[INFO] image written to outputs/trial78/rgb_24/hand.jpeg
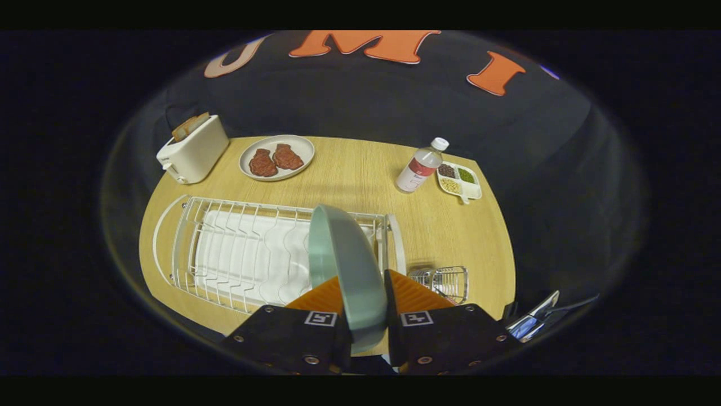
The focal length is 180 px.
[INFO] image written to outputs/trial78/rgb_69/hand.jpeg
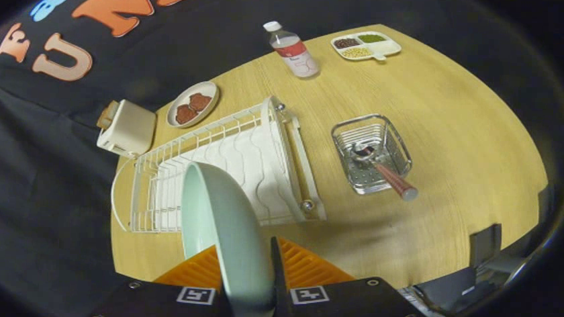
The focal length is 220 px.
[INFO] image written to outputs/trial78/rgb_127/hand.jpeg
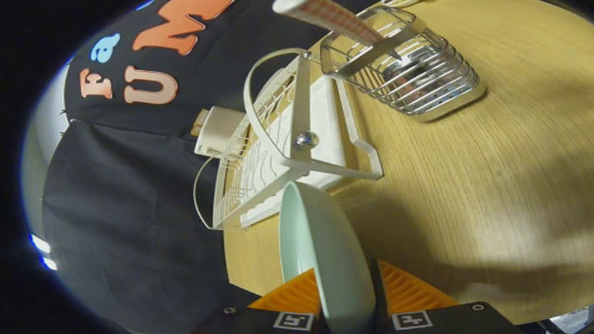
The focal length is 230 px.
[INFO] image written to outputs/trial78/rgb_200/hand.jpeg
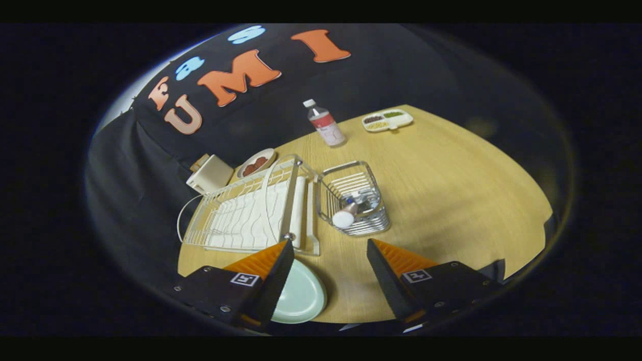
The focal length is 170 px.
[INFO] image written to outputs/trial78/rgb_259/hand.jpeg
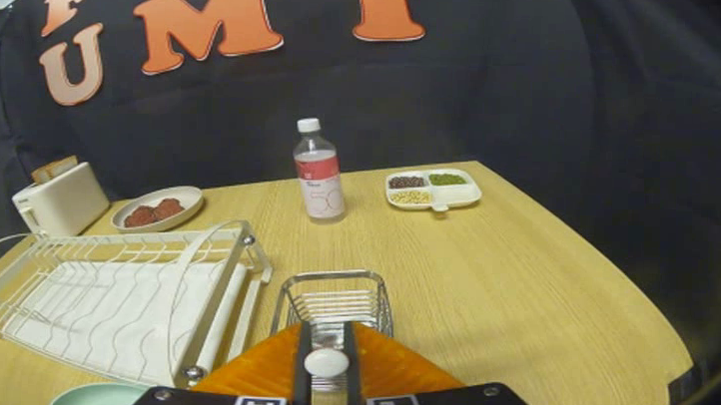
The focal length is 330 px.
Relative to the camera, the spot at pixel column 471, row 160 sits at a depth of 30.7 in.
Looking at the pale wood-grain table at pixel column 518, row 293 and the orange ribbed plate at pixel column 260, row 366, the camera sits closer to the orange ribbed plate.
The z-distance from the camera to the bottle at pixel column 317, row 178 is 18.1 in.
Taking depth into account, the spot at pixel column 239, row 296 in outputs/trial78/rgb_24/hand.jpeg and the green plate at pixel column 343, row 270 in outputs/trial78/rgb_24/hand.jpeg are 13.7 in apart.
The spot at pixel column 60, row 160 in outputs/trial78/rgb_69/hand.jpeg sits 27.1 in from the camera.
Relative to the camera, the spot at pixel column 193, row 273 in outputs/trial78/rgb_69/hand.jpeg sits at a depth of 3.5 in.
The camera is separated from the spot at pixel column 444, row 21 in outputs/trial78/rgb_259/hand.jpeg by 24.2 in.
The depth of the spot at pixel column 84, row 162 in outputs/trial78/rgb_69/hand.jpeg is 32.4 in.
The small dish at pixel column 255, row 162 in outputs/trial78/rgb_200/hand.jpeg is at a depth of 26.5 in.
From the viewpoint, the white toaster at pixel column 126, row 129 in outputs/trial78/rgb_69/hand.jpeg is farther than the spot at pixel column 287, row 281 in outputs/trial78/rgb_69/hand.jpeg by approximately 18.5 in.
